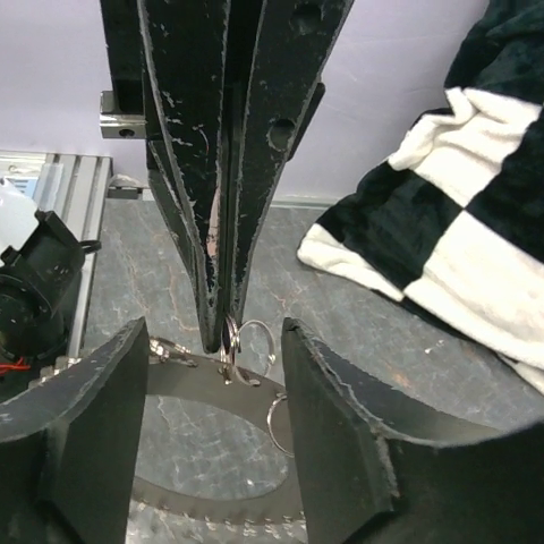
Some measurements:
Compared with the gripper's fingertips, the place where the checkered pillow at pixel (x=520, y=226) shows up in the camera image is higher.
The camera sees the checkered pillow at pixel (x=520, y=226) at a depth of 0.48 m.
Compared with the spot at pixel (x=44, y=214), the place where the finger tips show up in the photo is lower.
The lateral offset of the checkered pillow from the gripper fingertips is 0.30 m to the right.
